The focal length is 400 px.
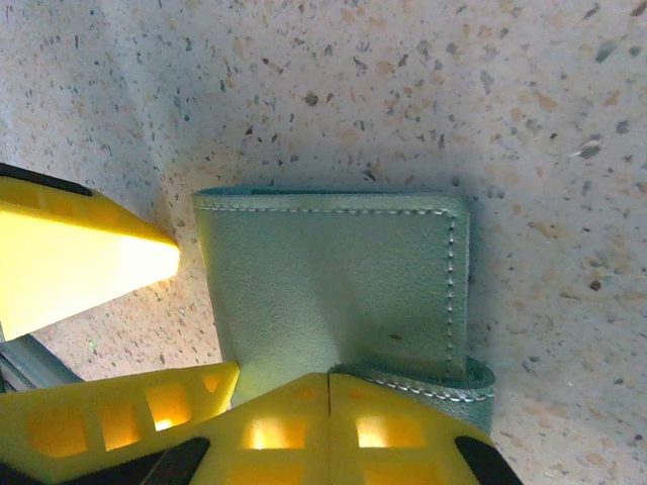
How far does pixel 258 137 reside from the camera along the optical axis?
0.372 ft

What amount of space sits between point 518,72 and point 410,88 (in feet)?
0.071

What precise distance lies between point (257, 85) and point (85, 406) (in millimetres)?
88

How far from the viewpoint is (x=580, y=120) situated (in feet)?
0.240

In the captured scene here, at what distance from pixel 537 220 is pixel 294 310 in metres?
0.060

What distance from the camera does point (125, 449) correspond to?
79mm

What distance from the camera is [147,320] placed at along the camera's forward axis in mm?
176

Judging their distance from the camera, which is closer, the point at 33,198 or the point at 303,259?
the point at 303,259

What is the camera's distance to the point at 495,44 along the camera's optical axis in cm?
7.6

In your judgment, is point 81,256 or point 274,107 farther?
point 81,256

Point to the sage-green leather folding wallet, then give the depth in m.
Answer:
(334,294), 0.095 m

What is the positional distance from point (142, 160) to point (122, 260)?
0.037 metres

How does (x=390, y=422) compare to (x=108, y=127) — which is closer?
(x=390, y=422)

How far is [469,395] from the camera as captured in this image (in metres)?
0.085

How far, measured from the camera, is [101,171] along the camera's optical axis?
0.160 metres

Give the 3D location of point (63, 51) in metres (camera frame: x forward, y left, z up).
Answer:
(0.150, 0.100, 0.075)

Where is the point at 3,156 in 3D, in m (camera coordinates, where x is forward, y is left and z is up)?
(0.203, 0.166, 0.047)

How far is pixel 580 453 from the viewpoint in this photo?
9.2 cm
